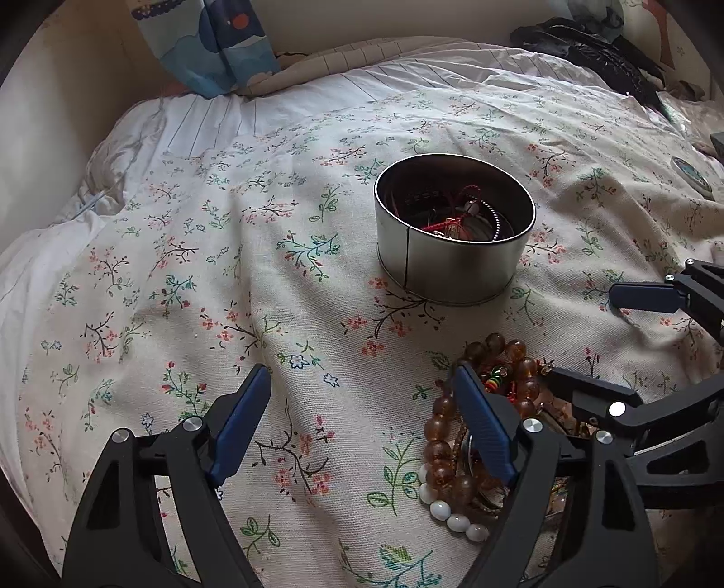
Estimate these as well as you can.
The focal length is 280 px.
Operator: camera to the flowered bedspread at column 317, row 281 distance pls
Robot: about 17.4 cm
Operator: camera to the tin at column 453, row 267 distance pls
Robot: about 13.7 cm
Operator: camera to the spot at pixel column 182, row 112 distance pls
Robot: about 46.5 cm
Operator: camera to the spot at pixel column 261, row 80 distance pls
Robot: about 60.1 cm
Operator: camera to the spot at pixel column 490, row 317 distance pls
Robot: about 15.0 cm
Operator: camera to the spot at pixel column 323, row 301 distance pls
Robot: about 16.6 cm
